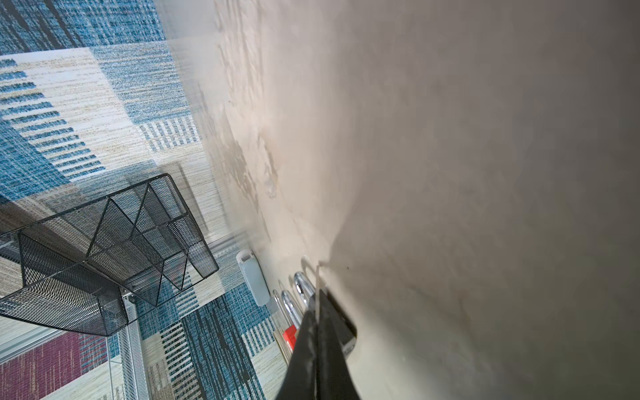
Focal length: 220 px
Would the spot at pixel column 370, row 242 be more than 100 millimetres from the camera in this shot? Reply YES or NO. NO
the depth at the spot at pixel column 306, row 69? approx. 68 millimetres
From where this photo was taken, how far away is the spot at pixel column 130, row 77? approx. 381 millimetres
Which is the more distant of the spot at pixel column 52, row 251 and the spot at pixel column 361, row 240? the spot at pixel column 52, row 251
